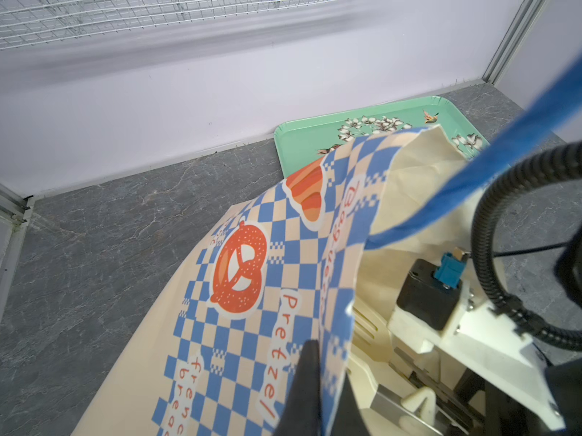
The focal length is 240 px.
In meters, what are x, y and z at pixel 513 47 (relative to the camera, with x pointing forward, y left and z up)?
(0.588, -0.591, 0.426)

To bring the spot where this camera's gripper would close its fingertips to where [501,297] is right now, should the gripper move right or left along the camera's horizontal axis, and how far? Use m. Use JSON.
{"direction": "right", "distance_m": 0.111}

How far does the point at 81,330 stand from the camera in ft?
1.27

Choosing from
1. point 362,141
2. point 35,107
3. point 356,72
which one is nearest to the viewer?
point 362,141

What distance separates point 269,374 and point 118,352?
0.35 m

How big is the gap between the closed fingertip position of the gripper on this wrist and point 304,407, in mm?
31

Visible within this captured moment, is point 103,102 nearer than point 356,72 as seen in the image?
Yes

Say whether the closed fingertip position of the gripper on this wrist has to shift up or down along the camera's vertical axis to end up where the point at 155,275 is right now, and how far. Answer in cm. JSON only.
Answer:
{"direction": "down", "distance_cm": 3.7}

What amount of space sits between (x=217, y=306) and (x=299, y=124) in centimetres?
46.8

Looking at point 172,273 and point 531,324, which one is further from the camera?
point 172,273

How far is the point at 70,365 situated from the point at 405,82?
81.8 centimetres

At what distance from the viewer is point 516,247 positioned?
1.268 feet

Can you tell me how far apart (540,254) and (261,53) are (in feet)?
1.97

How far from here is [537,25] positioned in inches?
21.15

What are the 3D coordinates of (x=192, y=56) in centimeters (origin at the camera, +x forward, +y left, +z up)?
(44.2, 16.8, 26.2)

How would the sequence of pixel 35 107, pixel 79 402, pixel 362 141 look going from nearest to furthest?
1. pixel 362 141
2. pixel 79 402
3. pixel 35 107

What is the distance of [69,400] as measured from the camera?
343 mm

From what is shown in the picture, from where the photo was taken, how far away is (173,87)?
46.8 cm

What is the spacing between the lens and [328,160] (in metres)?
0.14

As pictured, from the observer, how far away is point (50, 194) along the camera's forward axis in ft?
1.73

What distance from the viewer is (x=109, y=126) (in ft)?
1.60

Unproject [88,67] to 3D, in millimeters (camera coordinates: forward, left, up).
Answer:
(416, 314, 221)

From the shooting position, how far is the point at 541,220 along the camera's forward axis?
0.41 metres

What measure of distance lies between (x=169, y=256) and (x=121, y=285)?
3.00 inches

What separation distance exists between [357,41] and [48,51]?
51.6 cm

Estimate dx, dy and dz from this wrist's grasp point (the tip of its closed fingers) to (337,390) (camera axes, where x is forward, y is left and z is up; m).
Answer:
(-0.034, -0.003, 0.010)

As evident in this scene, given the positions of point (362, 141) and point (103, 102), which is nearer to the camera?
point (362, 141)
